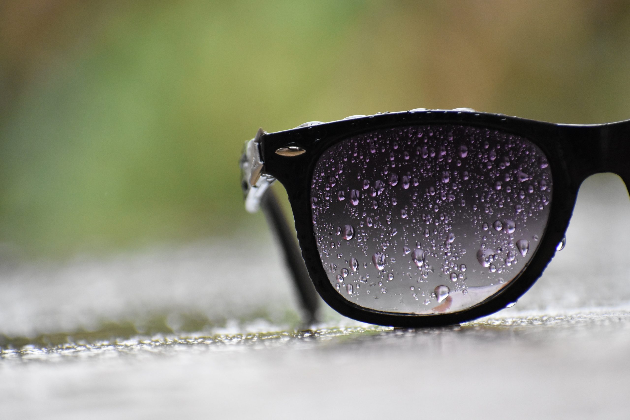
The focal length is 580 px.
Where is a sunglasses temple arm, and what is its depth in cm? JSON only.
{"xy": [291, 256], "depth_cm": 16.4}
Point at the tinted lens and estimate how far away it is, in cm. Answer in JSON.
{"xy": [428, 215], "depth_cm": 11.4}
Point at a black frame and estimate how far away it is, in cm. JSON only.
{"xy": [552, 138], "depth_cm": 11.3}
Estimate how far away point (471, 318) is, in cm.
11.1
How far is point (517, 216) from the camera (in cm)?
11.4
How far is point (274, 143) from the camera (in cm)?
12.0
